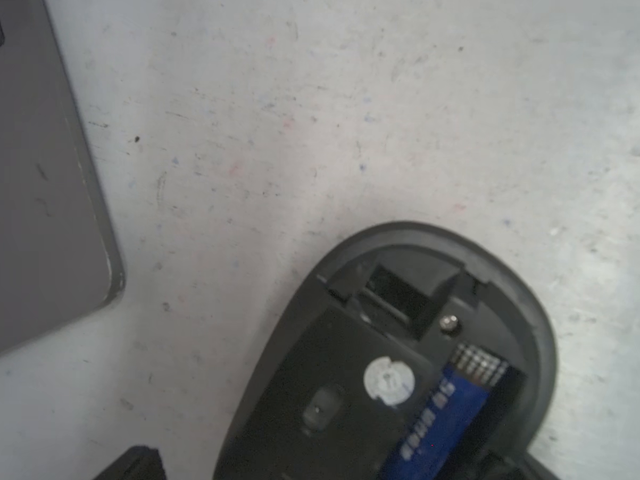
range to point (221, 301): 11 cm
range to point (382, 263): 8 cm
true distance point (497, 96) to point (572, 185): 3 cm
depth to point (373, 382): 8 cm
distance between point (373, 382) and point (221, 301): 5 cm
